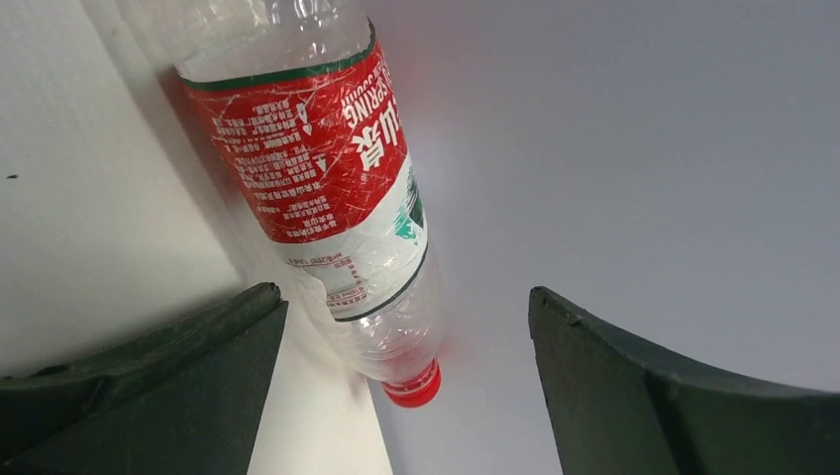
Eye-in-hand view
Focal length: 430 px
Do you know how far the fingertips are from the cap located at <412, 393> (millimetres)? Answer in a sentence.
The gap from the gripper tips to the cap located at <412, 393> is around 92 millimetres.
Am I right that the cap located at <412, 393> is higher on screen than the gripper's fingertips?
No.
